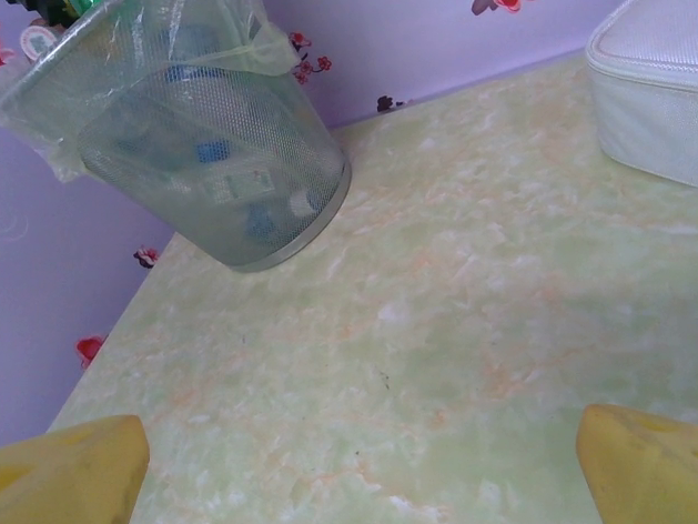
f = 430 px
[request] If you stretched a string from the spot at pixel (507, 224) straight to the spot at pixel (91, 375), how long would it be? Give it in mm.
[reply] roughly 576 millimeters
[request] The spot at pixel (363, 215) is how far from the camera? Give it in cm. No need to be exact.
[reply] 48 centimeters from the camera.
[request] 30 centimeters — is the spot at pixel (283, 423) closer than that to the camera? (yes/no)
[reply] No
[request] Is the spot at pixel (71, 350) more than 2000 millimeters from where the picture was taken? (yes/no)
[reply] No
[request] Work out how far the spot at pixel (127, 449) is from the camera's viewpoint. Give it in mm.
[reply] That's 87 millimeters.
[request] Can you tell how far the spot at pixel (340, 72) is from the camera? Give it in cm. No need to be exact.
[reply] The spot at pixel (340, 72) sits about 60 centimeters away.
